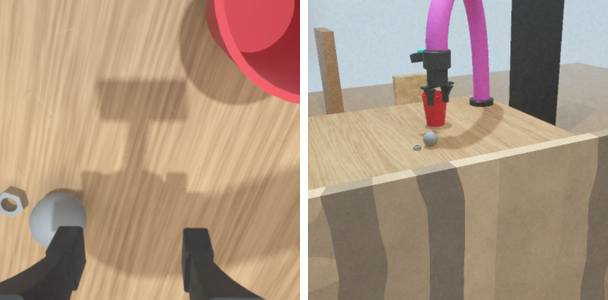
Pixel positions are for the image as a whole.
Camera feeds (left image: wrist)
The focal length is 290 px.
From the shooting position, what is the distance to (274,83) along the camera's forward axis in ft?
0.345

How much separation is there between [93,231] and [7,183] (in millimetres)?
77

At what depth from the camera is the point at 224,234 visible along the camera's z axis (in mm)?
237

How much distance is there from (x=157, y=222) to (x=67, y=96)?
0.393 ft

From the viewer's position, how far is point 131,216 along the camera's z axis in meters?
0.235

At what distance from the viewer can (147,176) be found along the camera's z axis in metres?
0.222

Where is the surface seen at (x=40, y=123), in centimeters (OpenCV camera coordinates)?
(-7.8, -1.9, 21.0)

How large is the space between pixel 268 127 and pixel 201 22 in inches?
3.37

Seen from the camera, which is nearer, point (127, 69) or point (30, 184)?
point (127, 69)

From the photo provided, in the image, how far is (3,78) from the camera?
20.0cm

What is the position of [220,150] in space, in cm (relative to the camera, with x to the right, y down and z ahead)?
(5.2, 0.1, 21.2)

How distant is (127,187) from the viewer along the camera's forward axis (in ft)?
0.741

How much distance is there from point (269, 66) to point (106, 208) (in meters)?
0.156

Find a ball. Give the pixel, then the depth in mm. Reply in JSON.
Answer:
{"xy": [56, 216], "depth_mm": 196}

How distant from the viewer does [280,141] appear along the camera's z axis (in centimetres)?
20.8

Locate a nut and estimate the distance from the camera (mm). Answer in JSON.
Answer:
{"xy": [7, 205], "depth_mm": 230}

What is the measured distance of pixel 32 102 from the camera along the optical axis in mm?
205
